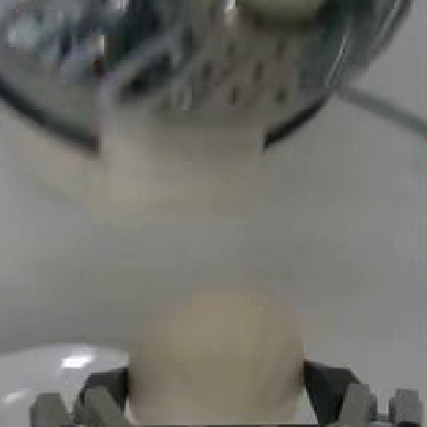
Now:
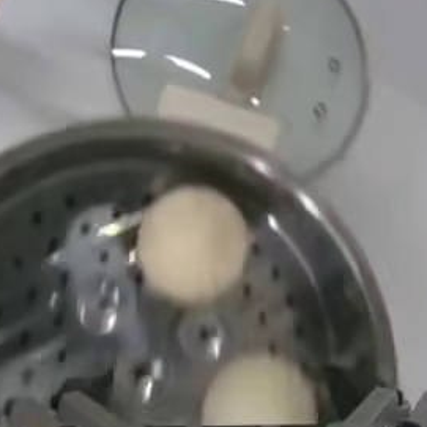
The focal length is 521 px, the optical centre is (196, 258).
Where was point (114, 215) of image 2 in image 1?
out of view
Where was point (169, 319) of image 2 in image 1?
out of view
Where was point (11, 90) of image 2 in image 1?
out of view
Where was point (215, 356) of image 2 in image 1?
out of view
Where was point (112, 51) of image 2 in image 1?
out of view
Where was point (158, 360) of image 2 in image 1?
out of view
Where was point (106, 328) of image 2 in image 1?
out of view
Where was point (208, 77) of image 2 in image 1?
out of view
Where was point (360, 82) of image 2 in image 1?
out of view
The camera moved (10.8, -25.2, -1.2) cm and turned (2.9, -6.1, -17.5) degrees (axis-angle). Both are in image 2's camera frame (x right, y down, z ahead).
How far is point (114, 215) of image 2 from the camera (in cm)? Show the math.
Same point in image 1: out of view, so can't triangulate
Depth ≈ 36.4 cm
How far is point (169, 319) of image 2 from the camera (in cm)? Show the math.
Same point in image 1: out of view, so can't triangulate
Depth ≈ 36.0 cm
